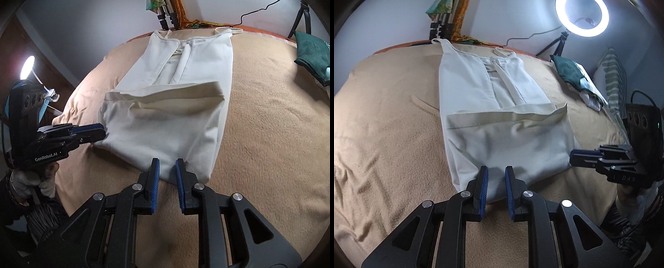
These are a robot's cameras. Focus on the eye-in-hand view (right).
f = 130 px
**Which one is less deep in the scene, the surface at <445, 232> or the dark green folded garment near <567, 70>?
A: the surface at <445, 232>
B: the dark green folded garment near <567, 70>**
A: the surface at <445, 232>

**Which one is less deep in the scene, the surface at <553, 137> or the surface at <447, 154>?
A: the surface at <553, 137>
B: the surface at <447, 154>**
B: the surface at <447, 154>

**Which one is less deep in the scene, the surface at <517, 46> or the surface at <530, 189>?
A: the surface at <530, 189>
B: the surface at <517, 46>**
A: the surface at <530, 189>

**Which one is less deep in the scene, the surface at <403, 202> or the surface at <496, 32>?
A: the surface at <496, 32>
B: the surface at <403, 202>**
B: the surface at <403, 202>

**Let me check the distance from the surface at <447, 154> to the dark green folded garment near <567, 70>.
A: 46 cm
B: 27 cm**
A: 46 cm

